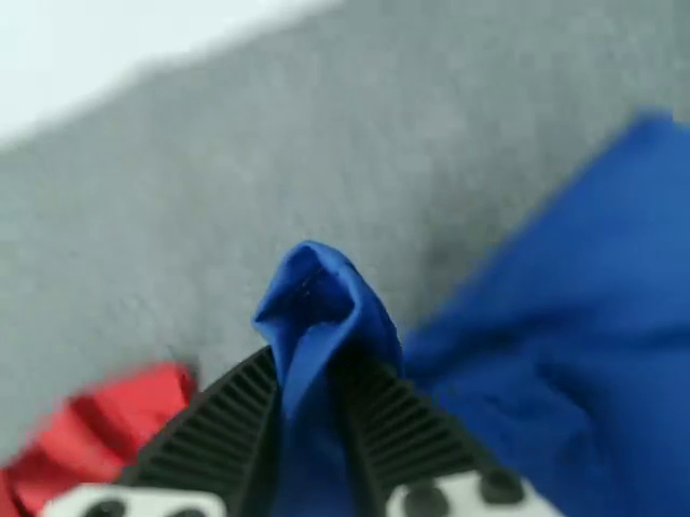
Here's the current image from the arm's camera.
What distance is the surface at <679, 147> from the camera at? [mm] approximately 229 mm
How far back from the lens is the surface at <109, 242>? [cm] approximately 30.7 cm
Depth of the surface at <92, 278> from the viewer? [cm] approximately 30.1 cm
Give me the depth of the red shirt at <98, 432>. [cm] approximately 24.3 cm
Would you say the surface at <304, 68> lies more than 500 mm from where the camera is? nope
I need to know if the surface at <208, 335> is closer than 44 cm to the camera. yep
